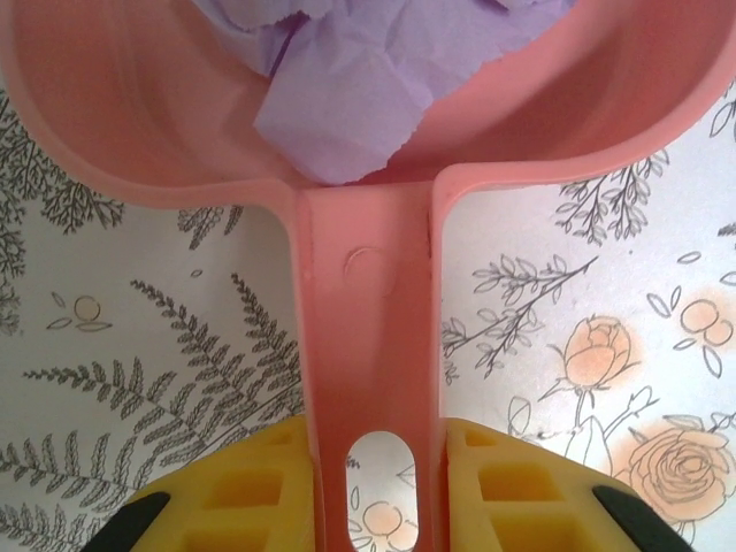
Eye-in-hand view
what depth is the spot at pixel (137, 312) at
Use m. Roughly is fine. 0.12 m
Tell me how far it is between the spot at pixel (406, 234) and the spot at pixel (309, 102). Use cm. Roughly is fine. 5 cm
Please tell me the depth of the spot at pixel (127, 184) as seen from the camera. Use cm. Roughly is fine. 7 cm
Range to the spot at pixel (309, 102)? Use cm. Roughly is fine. 10 cm
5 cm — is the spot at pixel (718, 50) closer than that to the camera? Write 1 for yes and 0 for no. 0
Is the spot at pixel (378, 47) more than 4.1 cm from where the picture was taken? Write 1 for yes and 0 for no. 1
